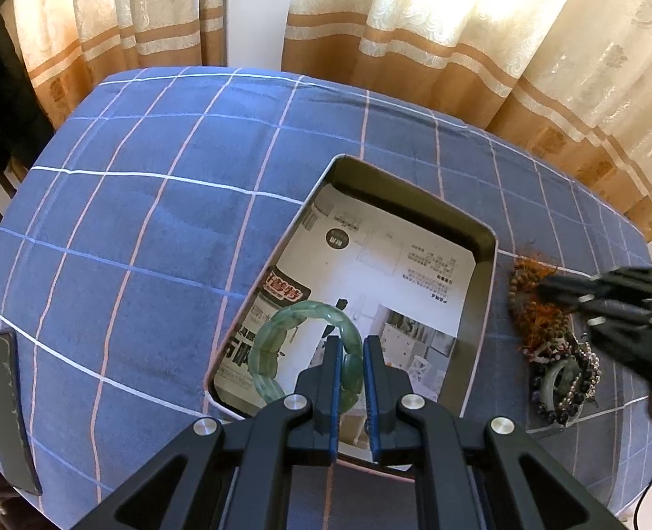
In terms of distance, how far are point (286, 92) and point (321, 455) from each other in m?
0.354

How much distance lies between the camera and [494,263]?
7.84 inches

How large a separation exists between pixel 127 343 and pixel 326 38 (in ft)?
2.261

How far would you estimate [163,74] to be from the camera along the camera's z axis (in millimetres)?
313

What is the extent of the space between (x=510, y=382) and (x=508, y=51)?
679mm

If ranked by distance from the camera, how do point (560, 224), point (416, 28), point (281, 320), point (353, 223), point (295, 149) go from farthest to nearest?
point (416, 28) > point (560, 224) > point (295, 149) > point (353, 223) > point (281, 320)

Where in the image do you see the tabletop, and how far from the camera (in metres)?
(156, 227), 0.218 metres

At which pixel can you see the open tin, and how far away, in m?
[478, 317], 0.190 m

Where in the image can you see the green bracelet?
(306, 353)

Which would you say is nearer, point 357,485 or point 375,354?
point 375,354

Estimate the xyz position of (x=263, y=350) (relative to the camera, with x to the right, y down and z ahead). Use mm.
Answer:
(-32, 43, 143)

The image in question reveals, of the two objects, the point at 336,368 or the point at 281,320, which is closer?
the point at 336,368

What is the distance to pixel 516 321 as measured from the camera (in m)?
0.229

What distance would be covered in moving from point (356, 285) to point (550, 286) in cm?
15.9

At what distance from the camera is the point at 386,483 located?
163mm

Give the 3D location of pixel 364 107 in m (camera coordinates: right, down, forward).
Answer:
(0.042, -0.188, 0.312)

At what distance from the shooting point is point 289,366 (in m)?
0.190

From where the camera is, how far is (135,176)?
0.235 meters

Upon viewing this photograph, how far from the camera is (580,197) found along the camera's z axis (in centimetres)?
34.1

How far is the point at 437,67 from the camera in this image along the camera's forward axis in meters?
0.515
